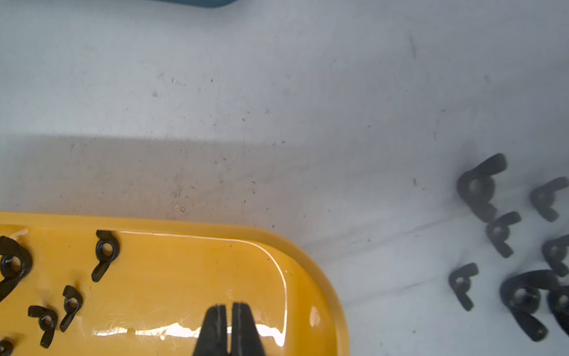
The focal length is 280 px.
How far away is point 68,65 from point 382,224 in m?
0.25

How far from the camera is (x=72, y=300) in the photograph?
0.569 ft

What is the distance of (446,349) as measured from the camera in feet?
0.69

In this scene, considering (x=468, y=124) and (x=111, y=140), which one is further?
(x=468, y=124)

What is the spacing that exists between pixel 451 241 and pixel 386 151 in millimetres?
69

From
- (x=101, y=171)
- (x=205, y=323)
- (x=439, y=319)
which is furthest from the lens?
(x=439, y=319)

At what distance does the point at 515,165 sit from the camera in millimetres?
218

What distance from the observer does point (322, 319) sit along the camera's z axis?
16.9 centimetres

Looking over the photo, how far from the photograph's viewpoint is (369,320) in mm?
204

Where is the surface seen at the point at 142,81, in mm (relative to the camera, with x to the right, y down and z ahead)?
(-102, -65, 182)

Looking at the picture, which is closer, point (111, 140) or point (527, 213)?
point (111, 140)

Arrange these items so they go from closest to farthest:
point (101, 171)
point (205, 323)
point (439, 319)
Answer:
point (205, 323) < point (101, 171) < point (439, 319)

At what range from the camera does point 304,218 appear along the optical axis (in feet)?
0.65

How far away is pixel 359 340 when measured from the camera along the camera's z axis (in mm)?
204

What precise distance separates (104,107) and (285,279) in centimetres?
16.9

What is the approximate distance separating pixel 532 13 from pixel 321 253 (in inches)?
8.17

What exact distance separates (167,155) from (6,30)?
0.505 feet

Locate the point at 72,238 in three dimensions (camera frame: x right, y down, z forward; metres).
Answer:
(-0.148, 0.040, 0.173)

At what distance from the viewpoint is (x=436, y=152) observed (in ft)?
0.69

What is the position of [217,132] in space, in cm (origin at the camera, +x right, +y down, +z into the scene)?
(-4.8, -3.0, 19.0)

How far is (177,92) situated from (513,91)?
0.23 meters

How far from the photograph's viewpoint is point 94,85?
0.582 feet

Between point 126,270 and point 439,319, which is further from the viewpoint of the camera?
point 439,319
